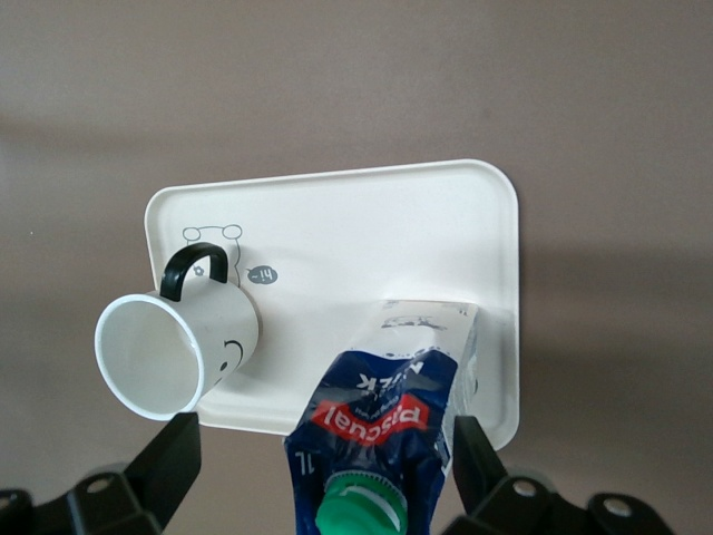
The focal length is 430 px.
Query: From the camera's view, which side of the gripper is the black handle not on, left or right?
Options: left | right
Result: right
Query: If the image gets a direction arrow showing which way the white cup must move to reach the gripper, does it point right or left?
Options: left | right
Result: right
